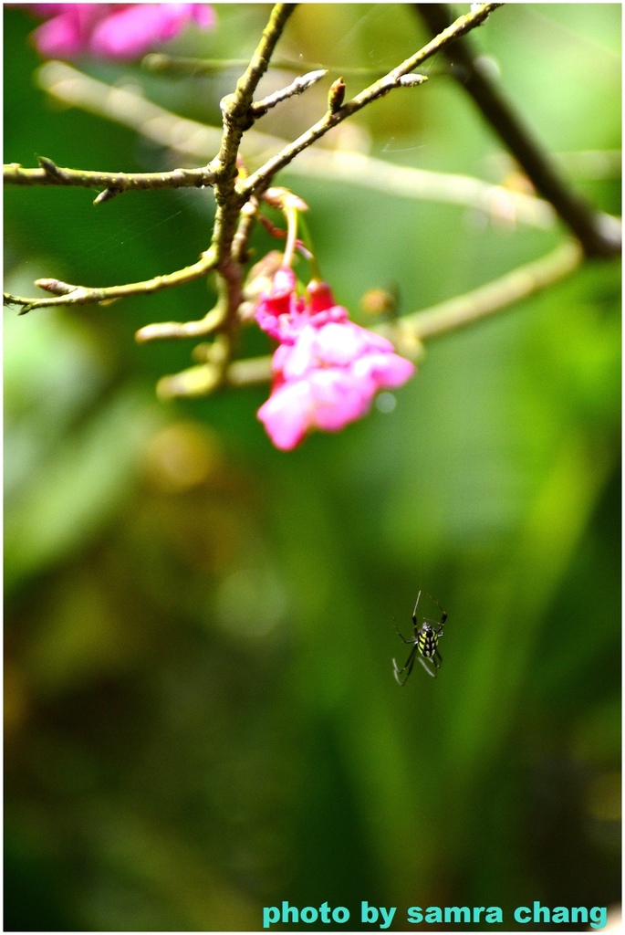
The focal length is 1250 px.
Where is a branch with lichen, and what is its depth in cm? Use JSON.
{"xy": [426, 319], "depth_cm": 24.3}
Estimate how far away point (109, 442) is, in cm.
30.7
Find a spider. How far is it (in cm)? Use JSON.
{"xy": [422, 645], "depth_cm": 21.2}
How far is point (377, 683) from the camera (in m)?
0.283
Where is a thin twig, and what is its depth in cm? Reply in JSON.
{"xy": [268, 144], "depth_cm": 25.4}
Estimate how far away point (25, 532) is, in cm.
29.5
